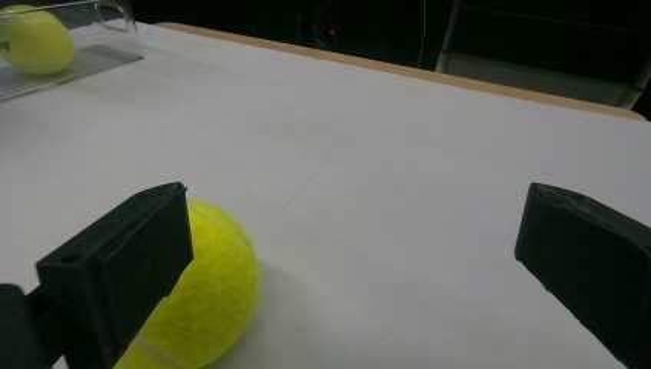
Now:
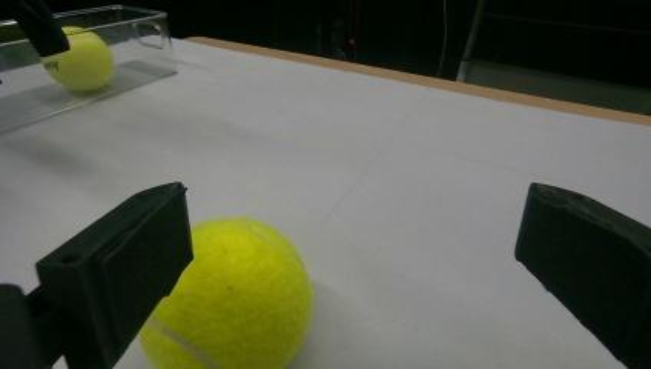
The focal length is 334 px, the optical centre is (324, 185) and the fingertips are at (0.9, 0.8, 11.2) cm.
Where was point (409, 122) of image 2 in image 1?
[377, 108]
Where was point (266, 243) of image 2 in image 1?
[207, 222]
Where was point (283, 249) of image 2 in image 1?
[227, 229]
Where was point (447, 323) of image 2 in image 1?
[404, 304]
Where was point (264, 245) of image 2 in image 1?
[205, 223]
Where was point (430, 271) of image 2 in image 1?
[391, 255]
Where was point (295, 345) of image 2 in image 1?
[238, 325]
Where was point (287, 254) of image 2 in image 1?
[231, 233]
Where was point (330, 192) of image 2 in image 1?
[293, 177]
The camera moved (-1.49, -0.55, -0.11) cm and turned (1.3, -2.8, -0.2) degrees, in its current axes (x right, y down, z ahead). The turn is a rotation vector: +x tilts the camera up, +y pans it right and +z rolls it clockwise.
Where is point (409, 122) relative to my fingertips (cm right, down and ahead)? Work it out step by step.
Same point in image 1: (377, 108)
Lens distortion: small
Corrected for the turn = (377, 108) rotated by (-1.3, 2.8, 0.2) degrees = (394, 116)
Disparity in x = 394 - 409 = -15 px
Pixels from centre = 394 - 324 = 70 px
Depth = (focal length * move right - pixels from centre * move ahead) / disparity = (334 * (-1.49) - 70 * (-0.11)) / (-15) = (-497.66 - (-7.7)) / (-15) = -489.96 / (-15) = 32.7 cm
Right of the camera = (x - centre x) * depth / focal length = (409 - 324) * 32.7 / 334 = 8.3 cm
Down from the camera = (y - centre y) * depth / focal length = (122 - 185) * 32.7 / 334 = -6.2 cm
From the fingertips = (right, down, depth) - fingertips = (8.3, -6.2, 32.7) - (0.9, 0.8, 11.2) = (7.4, -7.0, 21.5) cm
If I closed now, would that point be between the fingertips? no
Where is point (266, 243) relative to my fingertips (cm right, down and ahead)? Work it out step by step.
Same point in image 1: (207, 222)
Lens distortion: small
Corrected for the turn = (207, 222) rotated by (-1.3, 2.8, 0.2) degrees = (225, 229)
Disparity in x = 225 - 266 = -41 px
Pixels from centre = 225 - 324 = -99 px
Depth = (focal length * move right - pixels from centre * move ahead) / disparity = (334 * (-1.49) - (-99) * (-0.11)) / (-41) = (-497.66 - 10.89) / (-41) = -508.55 / (-41) = 12.4 cm
Right of the camera = (x - centre x) * depth / focal length = (266 - 324) * 12.4 / 334 = -2.2 cm
Down from the camera = (y - centre y) * depth / focal length = (243 - 185) * 12.4 / 334 = 2.2 cm
From the fingertips = (right, down, depth) - fingertips = (-2.2, 2.2, 12.4) - (0.9, 0.8, 11.2) = (-3.1, 1.4, 1.2) cm
If I closed now, would that point be between the fingertips? maybe
